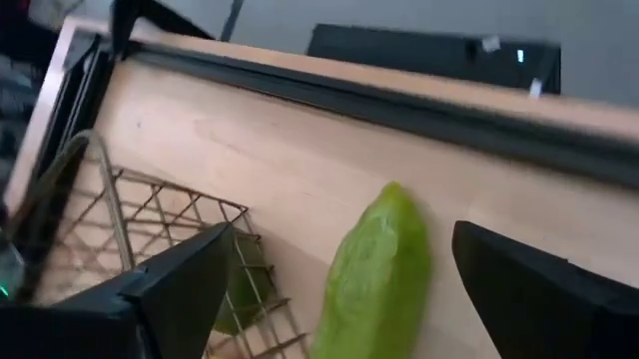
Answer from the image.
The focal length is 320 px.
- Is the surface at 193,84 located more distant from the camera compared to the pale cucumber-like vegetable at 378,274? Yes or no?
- Yes
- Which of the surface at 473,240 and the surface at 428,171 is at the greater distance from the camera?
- The surface at 428,171
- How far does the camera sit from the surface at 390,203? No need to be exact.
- 17 cm
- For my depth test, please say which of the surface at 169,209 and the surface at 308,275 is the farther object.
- The surface at 169,209
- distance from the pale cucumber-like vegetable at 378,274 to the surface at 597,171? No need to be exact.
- 12 cm
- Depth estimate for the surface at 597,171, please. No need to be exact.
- 16 cm
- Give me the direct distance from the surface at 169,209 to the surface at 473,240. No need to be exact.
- 31 cm
